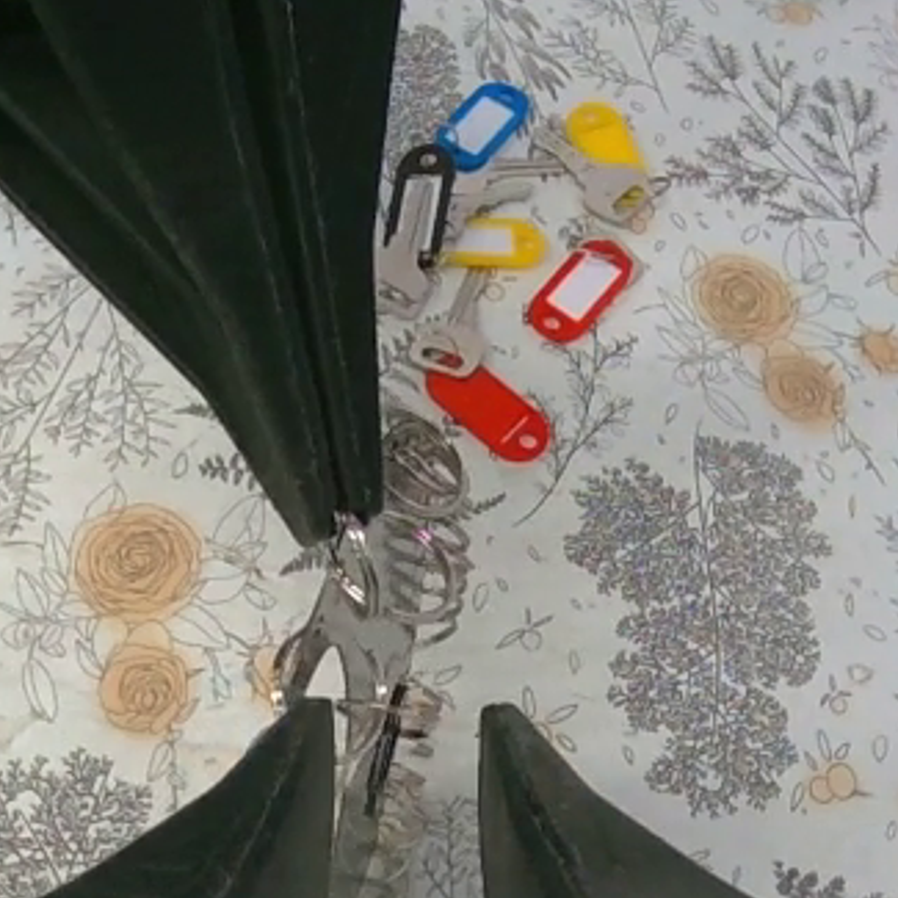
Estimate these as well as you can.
If the red key located at (x=595, y=277) were pushed to the right in the image, would it end up nearer the photo's centre?
(A) no
(B) yes
-> A
To push the red key located at (x=595, y=277) away from the gripper, which side of it should your hand go on, left or right, as seen from the camera?
(A) left
(B) right
-> A
From the middle of the image, which direction, left or right, should a sideways sweep go so that it reaches the border having never met the cloth located at (x=882, y=576)?
(A) left
(B) right
-> A
